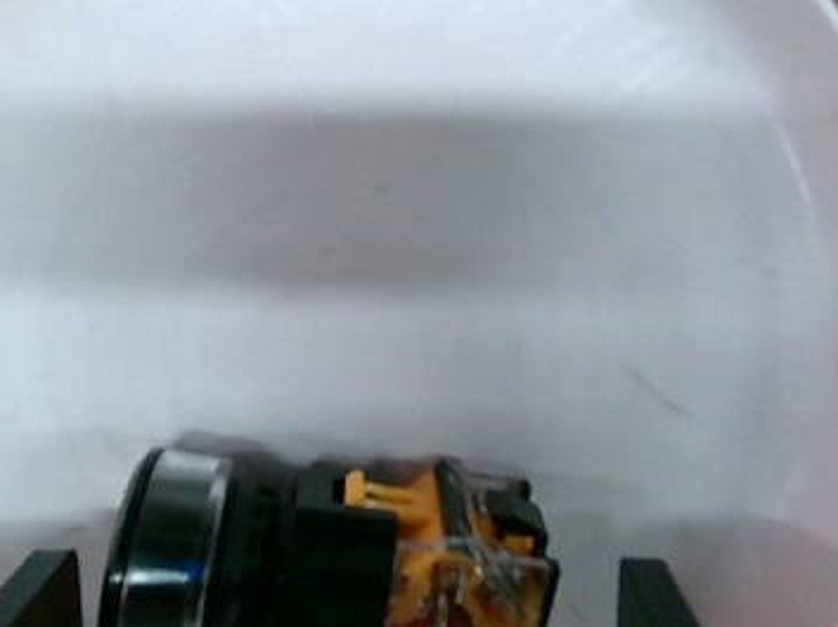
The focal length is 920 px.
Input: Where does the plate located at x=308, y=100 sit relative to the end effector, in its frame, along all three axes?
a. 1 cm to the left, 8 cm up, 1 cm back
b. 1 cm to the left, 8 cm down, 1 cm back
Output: a. 1 cm to the left, 8 cm up, 1 cm back
